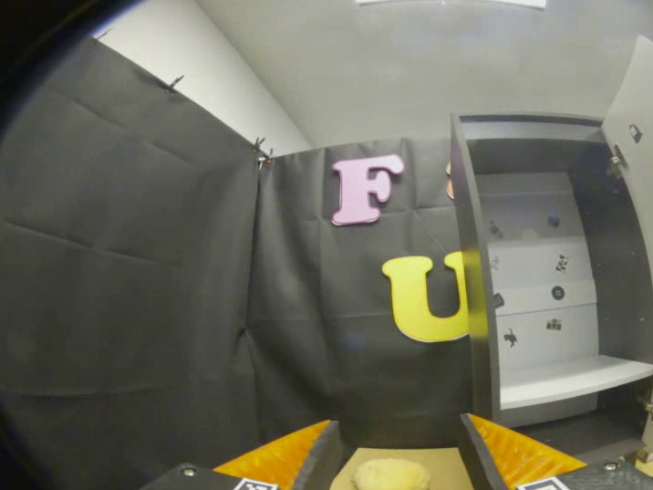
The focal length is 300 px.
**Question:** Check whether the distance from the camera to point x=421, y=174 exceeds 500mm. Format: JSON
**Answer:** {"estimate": true}

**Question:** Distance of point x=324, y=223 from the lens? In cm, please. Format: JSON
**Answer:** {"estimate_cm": 107.9}

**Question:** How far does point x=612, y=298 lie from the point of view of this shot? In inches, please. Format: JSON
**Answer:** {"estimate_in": 17.7}

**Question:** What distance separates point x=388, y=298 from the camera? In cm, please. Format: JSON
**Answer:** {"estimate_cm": 89.7}

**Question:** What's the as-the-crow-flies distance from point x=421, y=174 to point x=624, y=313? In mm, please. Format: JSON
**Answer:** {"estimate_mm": 887}

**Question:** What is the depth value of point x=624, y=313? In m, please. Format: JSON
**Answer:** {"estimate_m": 0.390}

